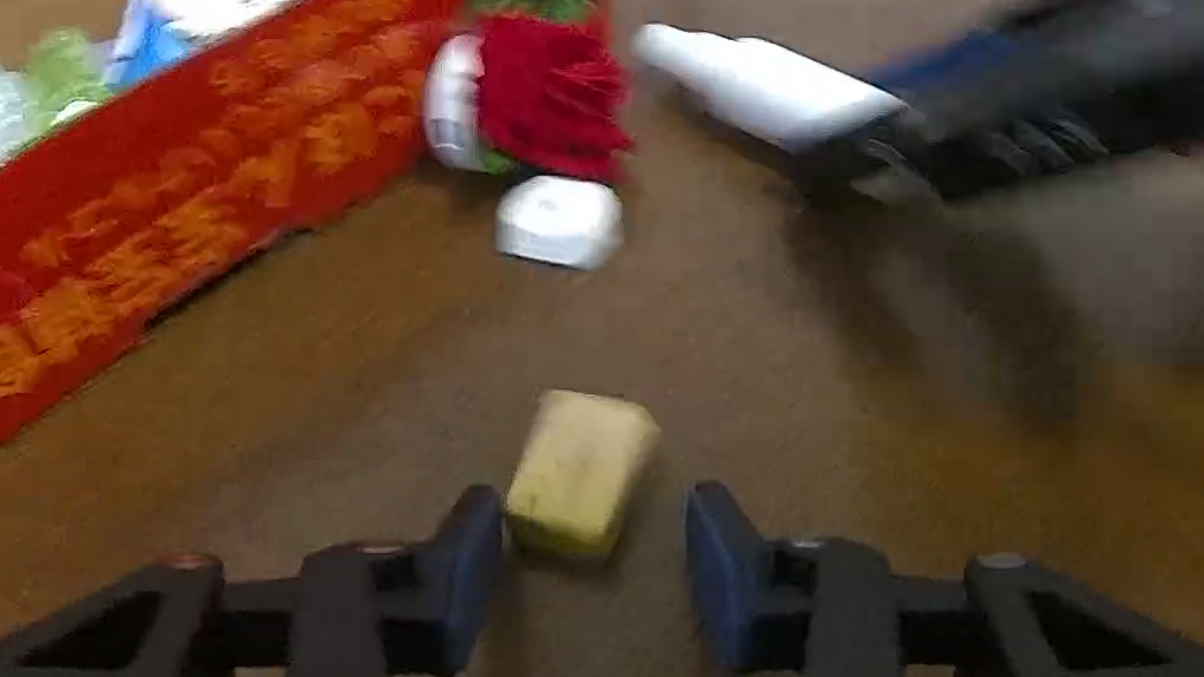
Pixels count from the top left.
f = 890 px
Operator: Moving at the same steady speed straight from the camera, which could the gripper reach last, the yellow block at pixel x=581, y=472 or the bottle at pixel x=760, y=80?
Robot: the bottle
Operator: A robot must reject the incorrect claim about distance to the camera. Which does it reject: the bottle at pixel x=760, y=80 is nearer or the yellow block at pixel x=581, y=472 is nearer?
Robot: the bottle is nearer
